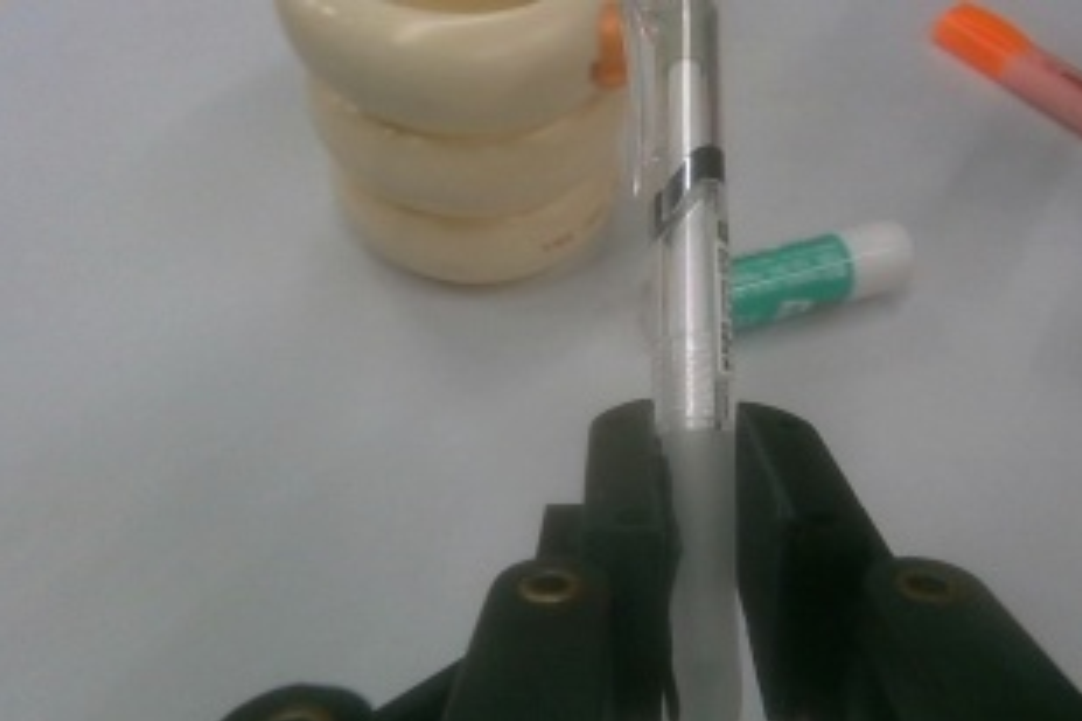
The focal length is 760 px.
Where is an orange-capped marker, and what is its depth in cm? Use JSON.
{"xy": [1048, 78], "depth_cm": 34.5}
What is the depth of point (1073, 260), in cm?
30.7
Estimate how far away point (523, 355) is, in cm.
25.8
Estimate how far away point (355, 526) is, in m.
0.223
